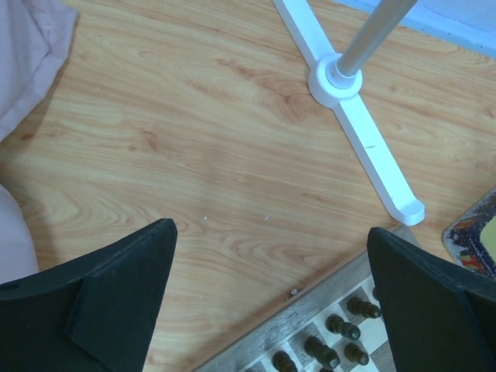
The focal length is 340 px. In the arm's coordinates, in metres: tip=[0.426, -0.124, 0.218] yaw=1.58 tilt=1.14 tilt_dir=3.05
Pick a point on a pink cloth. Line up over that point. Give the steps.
Pink cloth: at (4, 39)
Going straight down, the gripper lands at: (225, 256)
Gap right in the picture ≈ -0.208 m
Gap up in the picture ≈ 0.174 m
Picture right, in the arm's axes = (cos(yaw), sin(yaw)) = (cos(1.58), sin(1.58)) = (-0.009, 1.000)
Picture up, in the arm's axes = (-sin(yaw), cos(yaw)) = (-1.000, -0.009)
Move = gap right × picture right + gap up × picture up = -0.208 × (-0.009, 1.000) + 0.174 × (-1.000, -0.009) = (-0.172, -0.210) m
New position = tip + move = (0.426, -0.124) + (-0.172, -0.210) = (0.254, -0.334) m
Length of the move = √((-0.172)² + (-0.210)²) = 0.271 m
Lined up to begin with (within 0.02 m)? 0.271 ≥ 0.02, so no
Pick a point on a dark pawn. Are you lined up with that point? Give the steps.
Dark pawn: at (339, 327)
Going straight down, the gripper lands at: (225, 256)
Gap right in the picture ≈ 0.102 m
Gap up in the picture ≈ -0.063 m
Picture right, in the arm's axes = (cos(yaw), sin(yaw)) = (cos(1.58), sin(1.58)) = (-0.009, 1.000)
Picture up, in the arm's axes = (-sin(yaw), cos(yaw)) = (-1.000, -0.009)
Move = gap right × picture right + gap up × picture up = 0.102 × (-0.009, 1.000) + (-0.063) × (-1.000, -0.009) = (0.062, 0.103) m
New position = tip + move = (0.426, -0.124) + (0.062, 0.103) = (0.488, -0.021) m
Length of the move = √(0.062² + 0.103²) = 0.120 m
Lined up (within 0.02 m)? 0.120 ≥ 0.02, so no
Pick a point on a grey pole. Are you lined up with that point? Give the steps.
Grey pole: at (365, 46)
Going straight down, the gripper lands at: (225, 256)
Gap right in the picture ≈ 0.110 m
Gap up in the picture ≈ 0.192 m
Picture right, in the arm's axes = (cos(yaw), sin(yaw)) = (cos(1.58), sin(1.58)) = (-0.009, 1.000)
Picture up, in the arm's axes = (-sin(yaw), cos(yaw)) = (-1.000, -0.009)
Move = gap right × picture right + gap up × picture up = 0.110 × (-0.009, 1.000) + 0.192 × (-1.000, -0.009) = (-0.193, 0.108) m
New position = tip + move = (0.426, -0.124) + (-0.193, 0.108) = (0.233, -0.016) m
Length of the move = √((-0.193)² + 0.108²) = 0.221 m
Lined up (within 0.02 m)? 0.221 ≥ 0.02, so no
